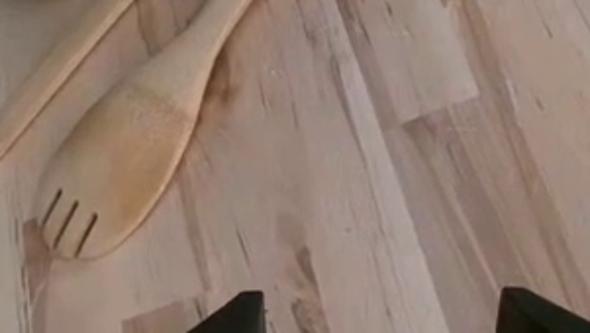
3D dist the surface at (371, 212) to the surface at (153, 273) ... 0.100 m
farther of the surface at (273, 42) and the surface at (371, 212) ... the surface at (273, 42)
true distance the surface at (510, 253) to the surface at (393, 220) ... 0.048 m
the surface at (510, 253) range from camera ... 0.236 m
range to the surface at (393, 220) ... 0.256 m
